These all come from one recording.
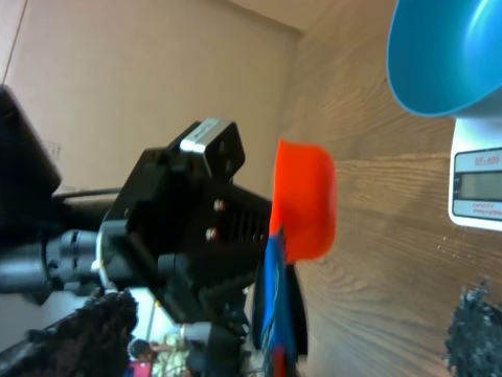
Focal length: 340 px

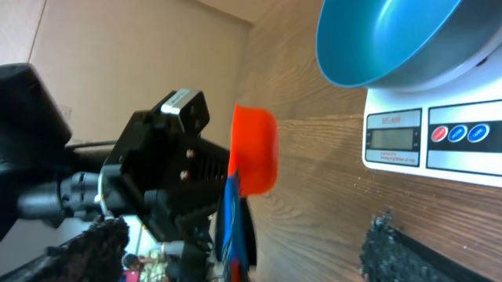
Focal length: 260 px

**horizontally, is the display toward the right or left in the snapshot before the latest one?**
right

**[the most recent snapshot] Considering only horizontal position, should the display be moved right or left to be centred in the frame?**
left

